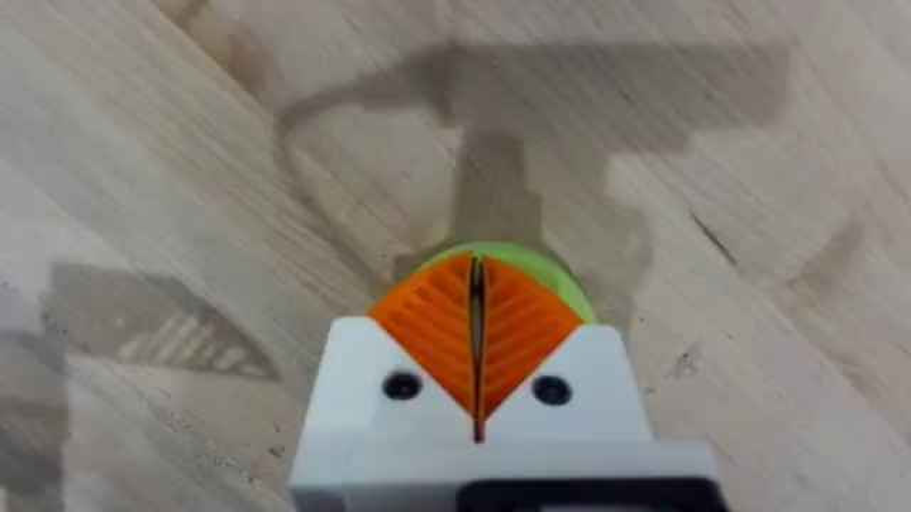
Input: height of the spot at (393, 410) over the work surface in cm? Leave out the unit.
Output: 12.0
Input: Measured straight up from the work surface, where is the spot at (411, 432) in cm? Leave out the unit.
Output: 12.6
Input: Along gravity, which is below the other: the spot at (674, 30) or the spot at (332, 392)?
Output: spot at (674, 30)
